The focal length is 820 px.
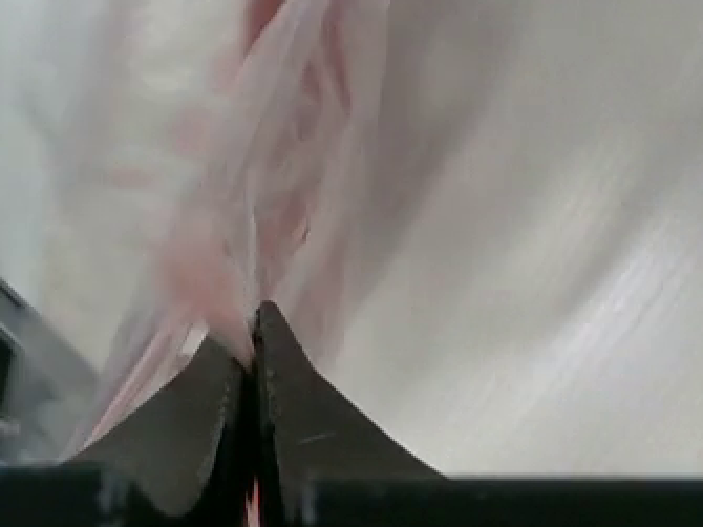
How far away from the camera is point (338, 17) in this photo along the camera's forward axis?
0.336m

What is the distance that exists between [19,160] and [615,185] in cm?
33.0

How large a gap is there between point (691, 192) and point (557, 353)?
0.080 m

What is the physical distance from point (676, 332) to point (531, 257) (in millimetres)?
59

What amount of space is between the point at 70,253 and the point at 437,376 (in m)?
0.227

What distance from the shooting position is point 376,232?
36.8 cm

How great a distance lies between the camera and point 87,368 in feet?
1.546

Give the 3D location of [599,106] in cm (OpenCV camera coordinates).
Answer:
(9.0, -5.8, 31.6)

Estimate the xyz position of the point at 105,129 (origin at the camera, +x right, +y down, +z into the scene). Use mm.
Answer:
(-132, -72, 427)

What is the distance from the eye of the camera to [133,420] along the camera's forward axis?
0.338 feet

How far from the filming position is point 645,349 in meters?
0.326

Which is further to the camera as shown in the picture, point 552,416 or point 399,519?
point 552,416

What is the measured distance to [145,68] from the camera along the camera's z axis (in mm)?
405

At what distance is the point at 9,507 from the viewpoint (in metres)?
0.037

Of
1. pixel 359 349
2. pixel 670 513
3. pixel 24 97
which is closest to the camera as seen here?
pixel 670 513

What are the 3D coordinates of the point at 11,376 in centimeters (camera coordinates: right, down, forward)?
(-21.7, 7.2, 50.1)

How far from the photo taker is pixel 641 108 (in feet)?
1.016

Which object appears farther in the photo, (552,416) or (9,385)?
(9,385)

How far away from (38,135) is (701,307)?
349mm

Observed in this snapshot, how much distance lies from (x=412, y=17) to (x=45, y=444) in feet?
1.126

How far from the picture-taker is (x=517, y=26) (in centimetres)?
32.4

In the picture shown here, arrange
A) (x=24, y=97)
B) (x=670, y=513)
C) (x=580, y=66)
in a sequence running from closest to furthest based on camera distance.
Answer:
(x=670, y=513), (x=580, y=66), (x=24, y=97)

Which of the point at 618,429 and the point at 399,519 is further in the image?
the point at 618,429
